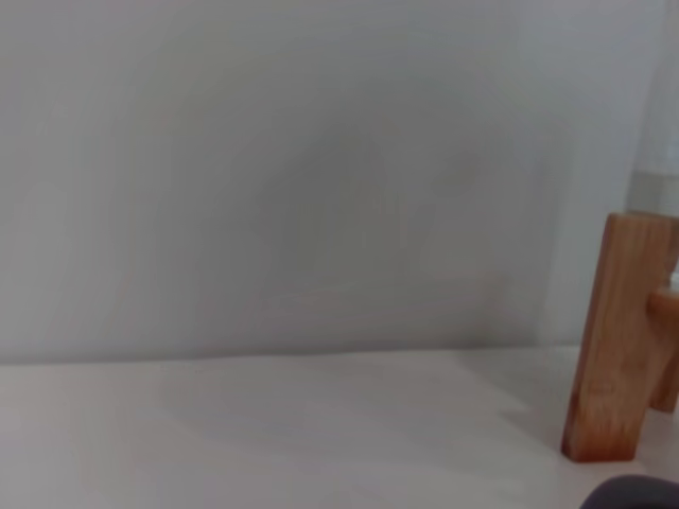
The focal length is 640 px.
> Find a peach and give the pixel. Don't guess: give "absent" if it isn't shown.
absent
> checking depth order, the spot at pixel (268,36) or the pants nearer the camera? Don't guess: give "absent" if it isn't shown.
absent
> Work out how far the spot at pixel (495,423) is from the stand near (621,334). Roughly is fine. Don't guess: give "absent" if it isn't shown.
Roughly 10 centimeters in a straight line.
